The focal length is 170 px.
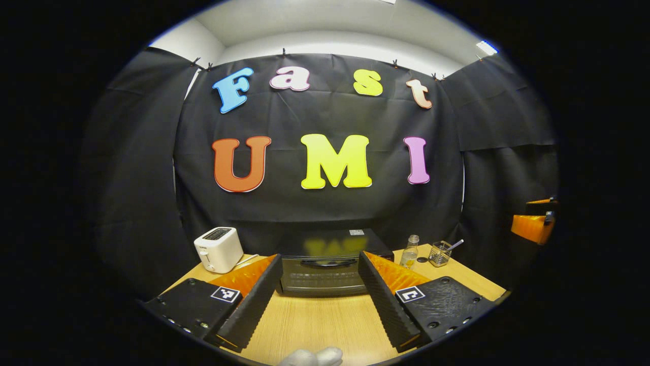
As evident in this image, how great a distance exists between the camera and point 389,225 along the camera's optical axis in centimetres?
74.6

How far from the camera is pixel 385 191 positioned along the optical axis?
750 millimetres

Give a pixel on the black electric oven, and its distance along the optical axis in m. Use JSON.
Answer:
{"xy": [325, 271], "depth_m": 0.367}

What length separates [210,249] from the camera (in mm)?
415

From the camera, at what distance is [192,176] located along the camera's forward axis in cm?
60.9

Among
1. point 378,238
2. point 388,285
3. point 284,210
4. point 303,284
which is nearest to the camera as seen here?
point 388,285

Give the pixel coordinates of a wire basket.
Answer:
(439, 254)

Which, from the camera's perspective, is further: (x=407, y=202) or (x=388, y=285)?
(x=407, y=202)

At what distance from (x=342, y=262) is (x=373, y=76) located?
109.0 centimetres

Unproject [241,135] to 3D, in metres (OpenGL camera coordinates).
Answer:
(-0.403, 0.285, -0.691)

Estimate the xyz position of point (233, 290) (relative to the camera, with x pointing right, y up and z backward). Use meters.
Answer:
(-0.054, -0.071, -0.067)

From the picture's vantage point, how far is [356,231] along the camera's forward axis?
0.537 metres

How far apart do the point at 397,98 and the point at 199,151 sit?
113.7cm

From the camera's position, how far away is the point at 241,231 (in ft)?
2.232

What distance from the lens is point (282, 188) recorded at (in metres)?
0.718

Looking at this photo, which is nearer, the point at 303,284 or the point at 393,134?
the point at 303,284

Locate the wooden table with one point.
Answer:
[325,325]

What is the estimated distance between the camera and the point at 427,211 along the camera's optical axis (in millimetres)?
763

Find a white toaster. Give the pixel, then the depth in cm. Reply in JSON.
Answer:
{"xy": [219, 249], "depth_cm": 44.1}

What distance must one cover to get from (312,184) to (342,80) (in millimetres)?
701

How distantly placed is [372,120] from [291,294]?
0.926 meters
